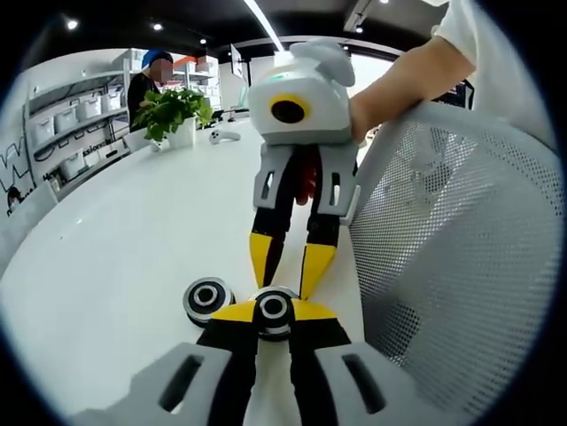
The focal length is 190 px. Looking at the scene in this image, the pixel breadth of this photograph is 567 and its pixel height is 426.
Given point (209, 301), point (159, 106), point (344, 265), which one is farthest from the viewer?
point (159, 106)

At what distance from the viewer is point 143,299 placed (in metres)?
0.139

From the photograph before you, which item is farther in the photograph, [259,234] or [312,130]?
[259,234]

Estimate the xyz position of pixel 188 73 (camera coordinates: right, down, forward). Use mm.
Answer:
(-1750, -2718, 2487)

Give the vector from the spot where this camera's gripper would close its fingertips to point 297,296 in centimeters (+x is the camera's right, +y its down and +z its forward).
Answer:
(1.0, 0.3, 1.7)

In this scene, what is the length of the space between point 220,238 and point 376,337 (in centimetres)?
19.9

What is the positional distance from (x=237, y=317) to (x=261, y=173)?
0.398 ft

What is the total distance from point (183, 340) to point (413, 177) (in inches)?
11.25

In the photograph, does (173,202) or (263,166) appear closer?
(263,166)

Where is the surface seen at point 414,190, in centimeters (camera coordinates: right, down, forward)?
(15.4, -2.9, 17.3)

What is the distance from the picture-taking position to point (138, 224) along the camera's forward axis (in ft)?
0.808

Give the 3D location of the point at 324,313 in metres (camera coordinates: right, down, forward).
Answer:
(0.025, 0.054, 0.091)

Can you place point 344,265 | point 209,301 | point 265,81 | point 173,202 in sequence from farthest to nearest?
point 173,202, point 344,265, point 209,301, point 265,81

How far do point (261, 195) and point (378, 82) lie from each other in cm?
22.3

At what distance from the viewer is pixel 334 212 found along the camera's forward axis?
0.133 m

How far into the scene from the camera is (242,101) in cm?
191.6

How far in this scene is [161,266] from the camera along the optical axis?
17.7 cm

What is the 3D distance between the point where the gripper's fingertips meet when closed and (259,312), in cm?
2.0

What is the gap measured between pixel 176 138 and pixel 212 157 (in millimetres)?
347

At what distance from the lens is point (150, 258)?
7.36 inches

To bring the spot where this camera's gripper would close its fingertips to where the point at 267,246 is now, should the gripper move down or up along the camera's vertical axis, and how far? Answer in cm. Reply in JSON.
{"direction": "up", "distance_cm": 3.4}

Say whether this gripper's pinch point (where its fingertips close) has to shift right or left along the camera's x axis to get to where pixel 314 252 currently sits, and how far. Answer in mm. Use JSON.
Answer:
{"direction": "right", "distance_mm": 22}

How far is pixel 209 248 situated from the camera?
0.203 metres

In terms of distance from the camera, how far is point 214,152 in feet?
1.872

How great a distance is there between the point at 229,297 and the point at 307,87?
15.8 cm

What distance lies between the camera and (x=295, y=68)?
9.6 centimetres

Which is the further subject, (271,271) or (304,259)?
(271,271)
